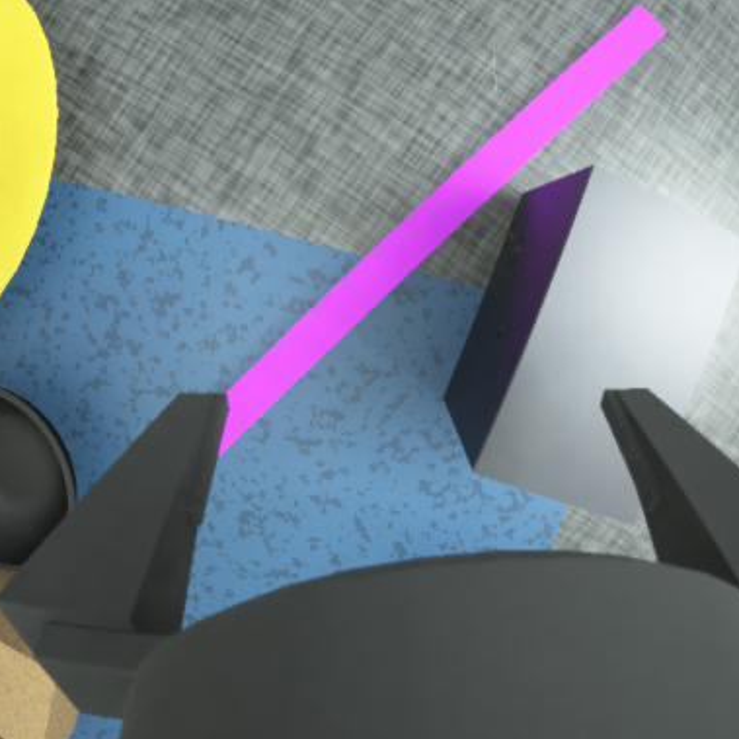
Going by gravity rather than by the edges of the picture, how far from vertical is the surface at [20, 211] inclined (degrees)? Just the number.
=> 66
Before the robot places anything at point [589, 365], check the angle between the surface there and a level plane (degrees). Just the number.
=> 0
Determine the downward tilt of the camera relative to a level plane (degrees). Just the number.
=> 79
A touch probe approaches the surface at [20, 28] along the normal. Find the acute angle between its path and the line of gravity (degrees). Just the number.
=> 24
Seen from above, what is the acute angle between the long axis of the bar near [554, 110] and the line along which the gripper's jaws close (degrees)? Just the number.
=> 44
